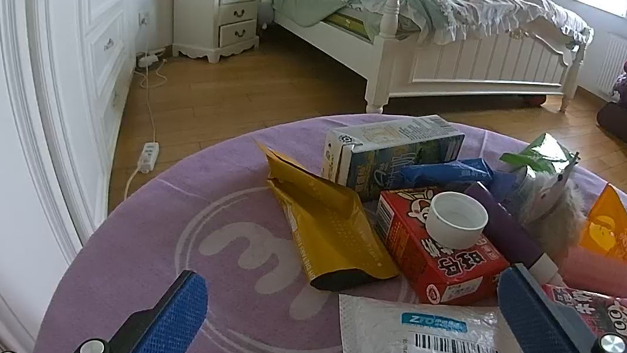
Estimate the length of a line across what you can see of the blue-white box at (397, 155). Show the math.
Physical size ≈ 12.1 cm
Opposite edges: (321, 170), (462, 144)
Size in the image = √((462 - 321)² + (170 - 144)²) = 143 px
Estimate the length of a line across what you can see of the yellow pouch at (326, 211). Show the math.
Physical size ≈ 5.3 cm
Opposite edges: (290, 226), (359, 198)
Size in the image = √((359 - 290)² + (226 - 198)²) = 74 px
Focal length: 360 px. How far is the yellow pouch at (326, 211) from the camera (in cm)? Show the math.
Depth = focal length · physical size / size in the image = 360 · 5.3 / 74 = 25.8 cm
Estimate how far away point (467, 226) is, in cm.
21.8
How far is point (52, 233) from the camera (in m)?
0.444
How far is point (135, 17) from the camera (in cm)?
190.8
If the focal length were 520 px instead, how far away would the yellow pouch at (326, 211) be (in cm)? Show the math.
Depth = focal length · physical size / size in the image = 520 · 5.3 / 74 = 37.2 cm
